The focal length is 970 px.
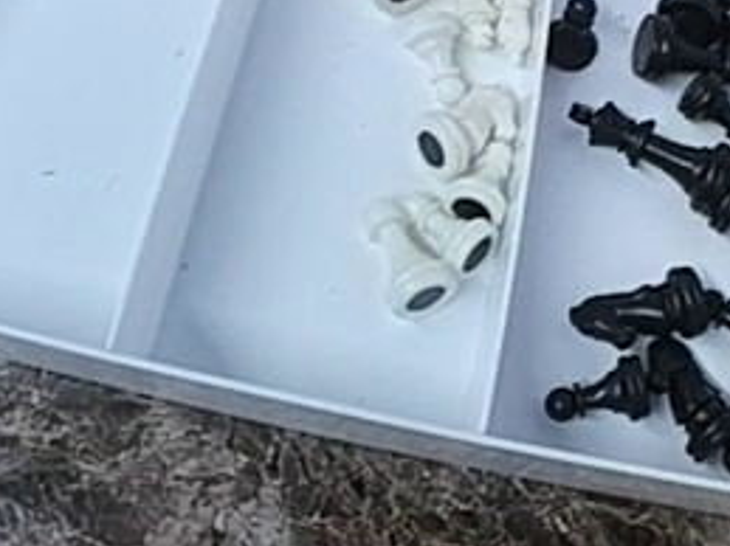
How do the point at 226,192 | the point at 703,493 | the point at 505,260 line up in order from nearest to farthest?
the point at 703,493 → the point at 505,260 → the point at 226,192

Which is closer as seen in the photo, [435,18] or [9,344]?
[9,344]

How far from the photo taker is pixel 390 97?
0.255 meters

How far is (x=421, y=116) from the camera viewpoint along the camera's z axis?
0.248 metres

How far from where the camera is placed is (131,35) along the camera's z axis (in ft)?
0.859

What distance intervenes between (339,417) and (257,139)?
0.282 feet

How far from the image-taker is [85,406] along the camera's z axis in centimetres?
22.7

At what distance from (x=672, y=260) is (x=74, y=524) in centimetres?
16.2

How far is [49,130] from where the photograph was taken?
0.251 meters

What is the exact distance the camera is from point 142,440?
0.224 metres

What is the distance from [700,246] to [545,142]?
4.9 centimetres

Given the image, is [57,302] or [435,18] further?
[435,18]

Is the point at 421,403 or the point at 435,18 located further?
the point at 435,18

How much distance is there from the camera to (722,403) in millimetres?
218

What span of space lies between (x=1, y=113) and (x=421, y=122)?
0.379 feet

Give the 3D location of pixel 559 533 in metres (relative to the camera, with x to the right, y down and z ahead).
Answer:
(0.046, 0.061, 0.219)

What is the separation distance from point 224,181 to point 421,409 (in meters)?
0.077

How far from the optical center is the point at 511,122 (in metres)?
0.249

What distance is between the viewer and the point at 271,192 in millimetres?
245

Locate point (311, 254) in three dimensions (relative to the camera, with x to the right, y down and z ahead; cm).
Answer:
(-1.3, -0.5, 23.9)

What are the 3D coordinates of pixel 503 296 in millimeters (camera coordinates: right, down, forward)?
(29, 5, 205)

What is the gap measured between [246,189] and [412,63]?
0.191 feet

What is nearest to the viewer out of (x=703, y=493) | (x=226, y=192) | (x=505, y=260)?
(x=703, y=493)
